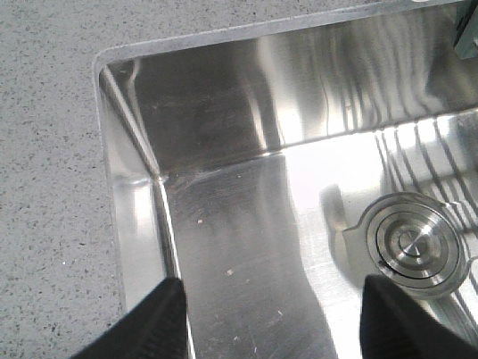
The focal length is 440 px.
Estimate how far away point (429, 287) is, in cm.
50.3
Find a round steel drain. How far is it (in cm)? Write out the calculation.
Location: (415, 243)
Endpoints: (387, 197), (445, 293)
Size in pixels = √((445 - 387)² + (293 - 197)²) = 112 px
Physical size ≈ 12.9 cm
Distance = focal length · physical size / size in pixels = 440 · 12.9 / 112 = 50.7 cm
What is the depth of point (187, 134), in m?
0.49
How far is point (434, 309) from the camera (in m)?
0.49
